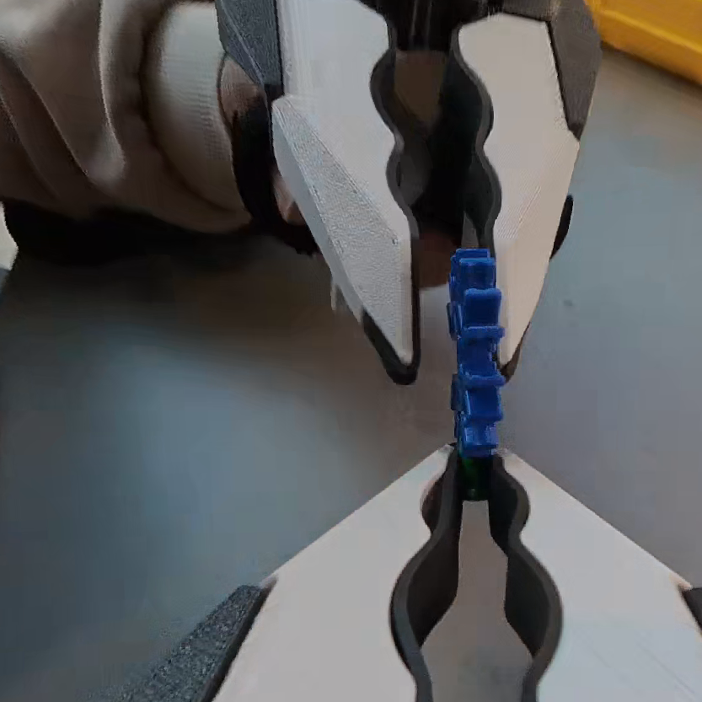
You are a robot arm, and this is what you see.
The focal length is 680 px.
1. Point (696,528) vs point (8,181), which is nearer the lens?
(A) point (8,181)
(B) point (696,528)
B
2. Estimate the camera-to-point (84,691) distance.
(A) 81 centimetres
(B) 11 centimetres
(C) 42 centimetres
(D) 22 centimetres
D
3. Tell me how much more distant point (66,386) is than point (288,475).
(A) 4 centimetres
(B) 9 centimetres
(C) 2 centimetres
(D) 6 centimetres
D
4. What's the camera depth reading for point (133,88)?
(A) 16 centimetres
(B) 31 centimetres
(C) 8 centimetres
B
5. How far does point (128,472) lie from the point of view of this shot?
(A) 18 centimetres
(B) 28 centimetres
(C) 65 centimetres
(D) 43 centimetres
B
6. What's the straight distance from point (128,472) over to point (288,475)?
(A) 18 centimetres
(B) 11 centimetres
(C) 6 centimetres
C
